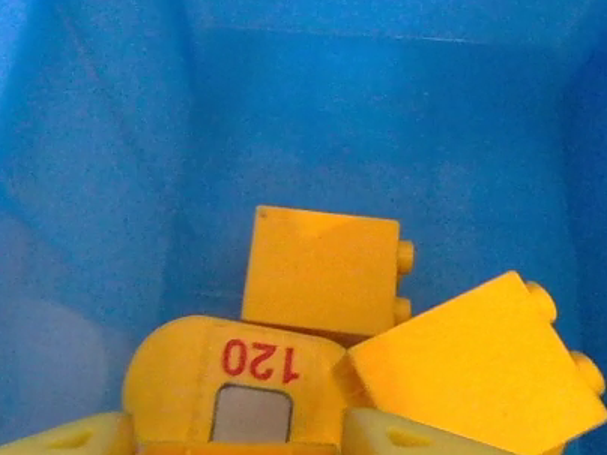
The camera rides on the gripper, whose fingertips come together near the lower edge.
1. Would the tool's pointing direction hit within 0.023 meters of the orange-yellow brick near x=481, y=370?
Nope.
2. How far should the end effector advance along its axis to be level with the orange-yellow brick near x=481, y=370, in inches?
0.9 inches.
